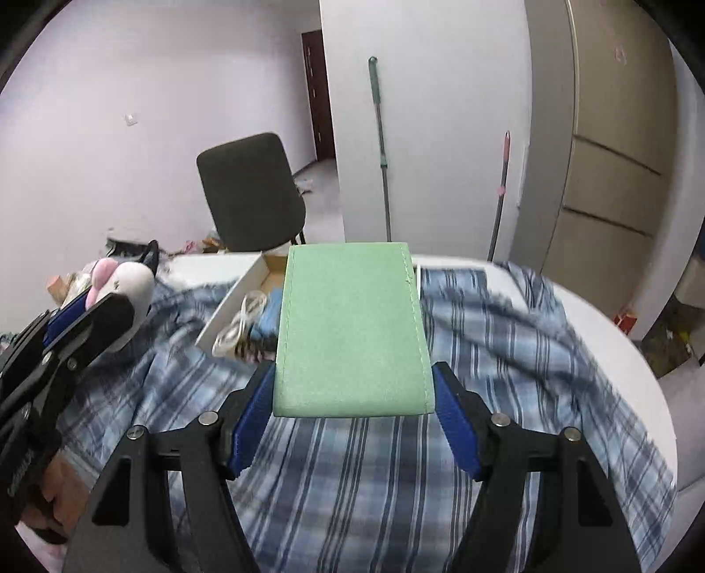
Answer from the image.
<question>Give me the range from the camera to pixel x=270, y=318. (Unit: m) Round it.</question>
<answer>0.32 meters or so.</answer>
<question>How far are pixel x=270, y=212 and pixel x=275, y=407 from each other? (Unit: m) Round it.</question>
<answer>1.10 meters or so.</answer>
<question>I need the actual distance from pixel x=270, y=318 to pixel x=478, y=80, not the on-screen one. (Unit: m) Round it.</question>
<answer>About 1.26 meters.</answer>
<question>quick check: pixel x=275, y=407 or pixel x=223, y=138 closer to cam?</question>
<answer>Pixel x=275, y=407, by the look of it.</answer>
<question>Is pixel x=547, y=329 nearer to the camera than pixel x=270, y=212, or the other way round?</question>
<answer>Pixel x=547, y=329 is nearer.</answer>
<question>I'd like to know which is nearer the camera: pixel x=322, y=162 or pixel x=478, y=80.</question>
<answer>Pixel x=478, y=80 is the nearer one.</answer>
